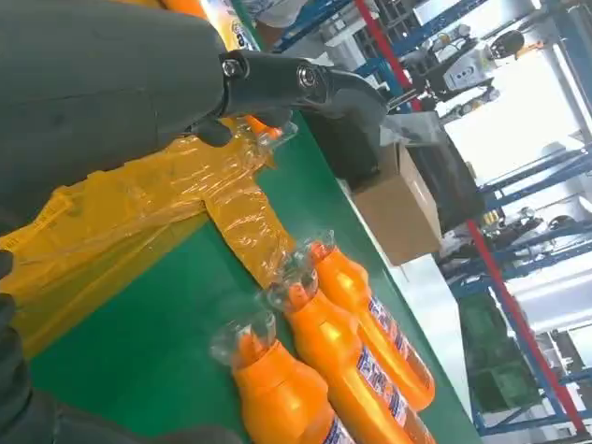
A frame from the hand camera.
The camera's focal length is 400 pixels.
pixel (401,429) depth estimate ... 42.2 cm
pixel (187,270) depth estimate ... 36.7 cm
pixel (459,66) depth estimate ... 272.4 cm
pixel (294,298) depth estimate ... 43.1 cm
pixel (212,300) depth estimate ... 37.9 cm
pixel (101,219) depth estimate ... 30.5 cm
